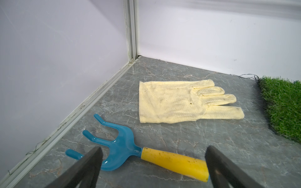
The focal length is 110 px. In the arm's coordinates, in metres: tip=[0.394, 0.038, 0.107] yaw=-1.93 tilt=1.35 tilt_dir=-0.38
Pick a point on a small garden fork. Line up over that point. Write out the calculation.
Small garden fork: at (120, 146)
Spot straight below the gripper: (147, 182)
Error right in the image ≈ -0.047 m
Error up in the image ≈ 0.042 m
Image right, in the arm's axes = (cos(yaw), sin(yaw)) = (cos(-1.93), sin(-1.93)) = (-0.352, -0.936)
Image up, in the arm's axes = (-sin(yaw), cos(yaw)) = (0.936, -0.352)
Move = error right × image right + error up × image up = -0.047 × (-0.352, -0.936) + 0.042 × (0.936, -0.352) = (0.056, 0.029) m
New position = tip + move = (0.394, 0.038) + (0.056, 0.029) = (0.450, 0.067) m
Distance to move = √(0.056² + 0.029²) = 0.063 m
Lined up before the move (within 0.02 m)? 0.063 ≥ 0.02, so no
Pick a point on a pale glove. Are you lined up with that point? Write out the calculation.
Pale glove: at (179, 104)
Spot straight below the gripper: (147, 182)
Error right in the image ≈ 0.074 m
Error up in the image ≈ 0.140 m
Image right, in the arm's axes = (cos(yaw), sin(yaw)) = (cos(-1.93), sin(-1.93)) = (-0.352, -0.936)
Image up, in the arm's axes = (-sin(yaw), cos(yaw)) = (0.936, -0.352)
Move = error right × image right + error up × image up = 0.074 × (-0.352, -0.936) + 0.140 × (0.936, -0.352) = (0.105, -0.119) m
New position = tip + move = (0.394, 0.038) + (0.105, -0.119) = (0.499, -0.081) m
Distance to move = √(0.105² + (-0.119)²) = 0.159 m
Lined up (within 0.02 m)? 0.159 ≥ 0.02, so no
